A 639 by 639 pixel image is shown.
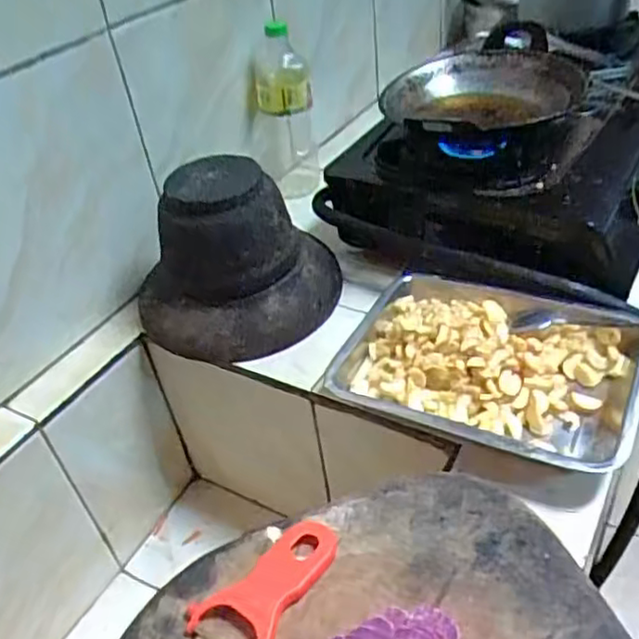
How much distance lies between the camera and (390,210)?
2.594ft

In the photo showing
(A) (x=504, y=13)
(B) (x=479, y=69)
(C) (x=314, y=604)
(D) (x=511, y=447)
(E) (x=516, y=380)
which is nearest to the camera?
(C) (x=314, y=604)

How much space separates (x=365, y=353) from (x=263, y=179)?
21.6 cm

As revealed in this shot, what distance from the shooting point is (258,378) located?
2.364 ft

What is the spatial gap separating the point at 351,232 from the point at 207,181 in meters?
0.201

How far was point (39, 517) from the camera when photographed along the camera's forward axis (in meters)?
0.732

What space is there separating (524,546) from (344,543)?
0.425 feet

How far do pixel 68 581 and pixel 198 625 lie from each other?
417mm

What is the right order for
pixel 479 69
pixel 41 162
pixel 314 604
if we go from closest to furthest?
pixel 314 604
pixel 41 162
pixel 479 69

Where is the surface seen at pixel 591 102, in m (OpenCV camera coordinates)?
(0.345, -0.275, 0.834)

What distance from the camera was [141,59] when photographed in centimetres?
75.7

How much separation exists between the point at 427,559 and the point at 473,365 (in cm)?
20.6

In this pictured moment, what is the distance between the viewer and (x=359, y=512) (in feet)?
1.651

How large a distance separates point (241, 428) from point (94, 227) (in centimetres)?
29.2

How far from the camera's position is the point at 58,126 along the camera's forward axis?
0.696 m

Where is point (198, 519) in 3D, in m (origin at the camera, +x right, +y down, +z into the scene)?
(-0.166, 0.276, 0.903)

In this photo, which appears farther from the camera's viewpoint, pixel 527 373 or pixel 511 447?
pixel 527 373

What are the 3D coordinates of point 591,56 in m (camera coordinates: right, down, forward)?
(0.409, -0.396, 0.989)

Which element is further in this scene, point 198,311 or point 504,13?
point 504,13

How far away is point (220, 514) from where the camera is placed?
91.9 centimetres

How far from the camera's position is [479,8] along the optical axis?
1334 millimetres

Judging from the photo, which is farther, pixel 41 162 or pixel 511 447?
pixel 41 162

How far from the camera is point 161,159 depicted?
0.825 meters
